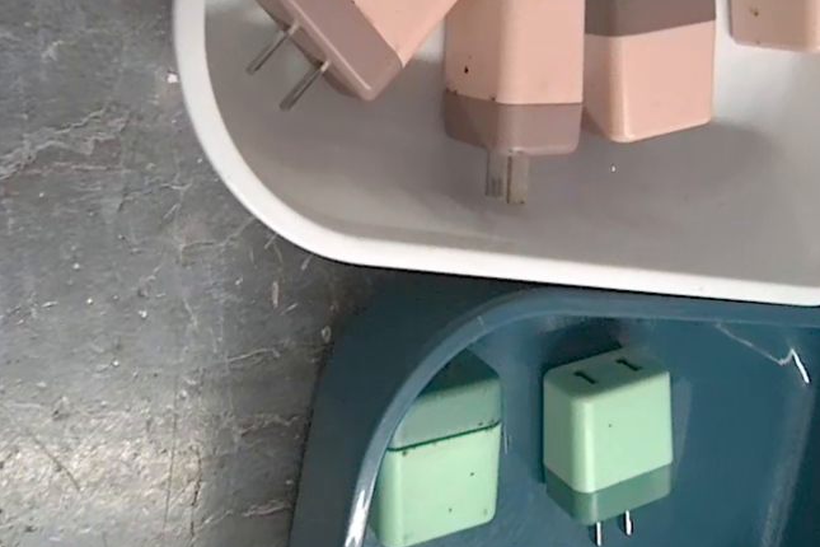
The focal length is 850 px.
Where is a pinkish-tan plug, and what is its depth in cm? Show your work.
Pixel: (511, 104)
Endpoints: (444, 88), (583, 91)
Size in the image = sqrt((583 - 444)^2 + (91 - 88)^2) = 139 px
Actual size ≈ 4.0 cm
Depth = focal length * actual size / size in the image = 850 * 4.0 / 139 = 24.5 cm
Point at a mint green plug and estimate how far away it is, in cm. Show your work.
Pixel: (604, 397)
Endpoints: (543, 435), (673, 435)
Size in the image = 673 - 543 = 130 px
Actual size ≈ 4.8 cm
Depth = focal length * actual size / size in the image = 850 * 4.8 / 130 = 31.4 cm
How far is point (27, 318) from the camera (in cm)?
22.6
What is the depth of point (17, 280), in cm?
22.4
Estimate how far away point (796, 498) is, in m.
0.36
